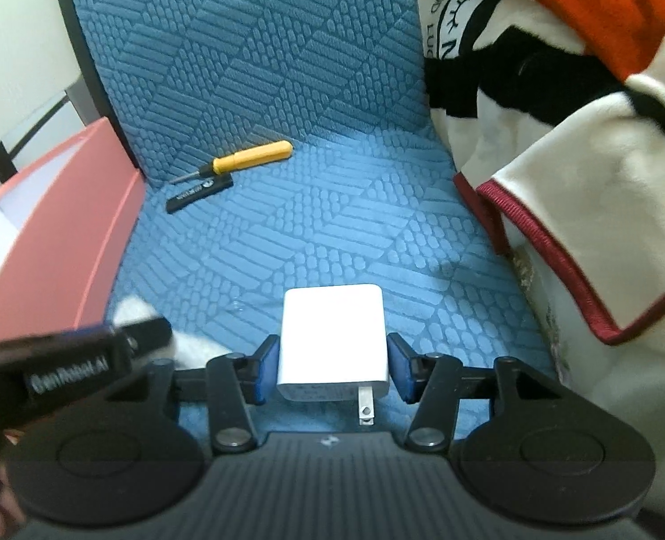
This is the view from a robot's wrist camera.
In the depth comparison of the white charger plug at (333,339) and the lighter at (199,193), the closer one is the white charger plug.
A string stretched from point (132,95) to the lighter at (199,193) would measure 15 centimetres.
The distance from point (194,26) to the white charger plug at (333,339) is 33 centimetres.
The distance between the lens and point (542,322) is 19 centimetres.
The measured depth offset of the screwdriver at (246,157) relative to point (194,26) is 10 centimetres.
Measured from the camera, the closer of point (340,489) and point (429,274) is point (340,489).
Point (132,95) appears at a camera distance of 29 centimetres.
